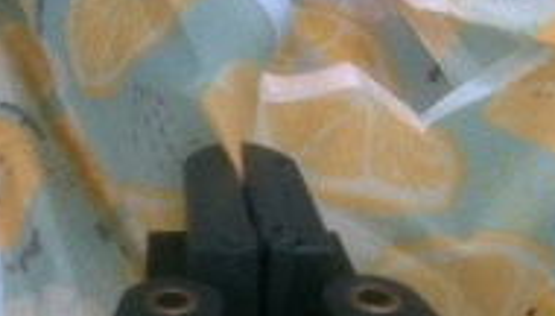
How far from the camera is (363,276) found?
7.9 cm

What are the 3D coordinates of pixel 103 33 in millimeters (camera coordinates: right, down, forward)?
(-38, -27, 135)

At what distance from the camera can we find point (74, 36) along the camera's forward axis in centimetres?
14.4

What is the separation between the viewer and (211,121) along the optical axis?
116 mm

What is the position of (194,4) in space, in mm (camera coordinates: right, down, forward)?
(-16, -29, 118)

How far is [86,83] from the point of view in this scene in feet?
0.467

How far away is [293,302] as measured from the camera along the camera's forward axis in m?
0.082

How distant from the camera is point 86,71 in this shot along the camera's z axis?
142mm

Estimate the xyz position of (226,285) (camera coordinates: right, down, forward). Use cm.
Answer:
(-0.7, 1.6, 8.0)

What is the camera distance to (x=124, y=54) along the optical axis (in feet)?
0.426

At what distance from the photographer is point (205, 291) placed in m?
0.073

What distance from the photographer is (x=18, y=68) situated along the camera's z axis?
217 millimetres
